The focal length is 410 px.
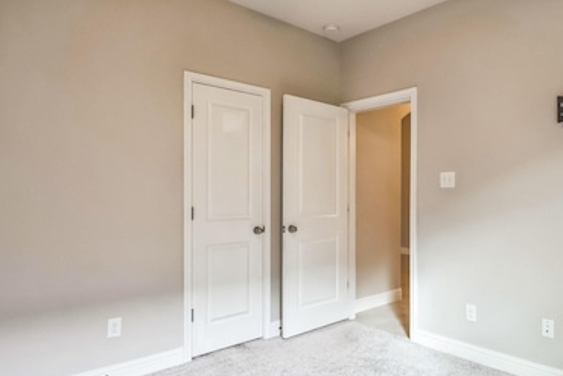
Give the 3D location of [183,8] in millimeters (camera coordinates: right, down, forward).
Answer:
(-644, -1226, 3148)

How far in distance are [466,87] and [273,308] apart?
2315mm

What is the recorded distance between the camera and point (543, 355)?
2287 millimetres

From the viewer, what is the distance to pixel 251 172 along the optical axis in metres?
3.36

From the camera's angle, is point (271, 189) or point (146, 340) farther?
point (271, 189)

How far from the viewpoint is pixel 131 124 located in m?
2.89

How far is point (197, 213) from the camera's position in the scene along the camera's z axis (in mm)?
3092

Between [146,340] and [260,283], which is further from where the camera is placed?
[260,283]

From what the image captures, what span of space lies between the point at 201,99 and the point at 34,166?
3.74 feet

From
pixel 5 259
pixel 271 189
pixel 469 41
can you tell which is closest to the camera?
pixel 5 259

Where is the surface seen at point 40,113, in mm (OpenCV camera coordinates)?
(-1320, -394, 2594)

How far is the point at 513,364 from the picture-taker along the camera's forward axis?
2.43 meters

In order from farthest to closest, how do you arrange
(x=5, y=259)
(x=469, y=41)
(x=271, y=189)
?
1. (x=271, y=189)
2. (x=469, y=41)
3. (x=5, y=259)

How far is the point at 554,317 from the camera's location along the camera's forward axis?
225 cm

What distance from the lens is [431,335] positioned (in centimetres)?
298

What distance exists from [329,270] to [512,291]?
5.35 ft

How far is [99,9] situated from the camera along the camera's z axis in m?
2.83

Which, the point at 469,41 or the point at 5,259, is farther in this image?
the point at 469,41

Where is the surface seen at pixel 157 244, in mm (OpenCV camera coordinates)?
(-819, 401, 2912)

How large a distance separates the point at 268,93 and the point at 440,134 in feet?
4.69

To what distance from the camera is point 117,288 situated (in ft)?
9.02

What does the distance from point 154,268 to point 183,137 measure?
0.93 meters

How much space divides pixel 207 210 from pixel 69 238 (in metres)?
0.89
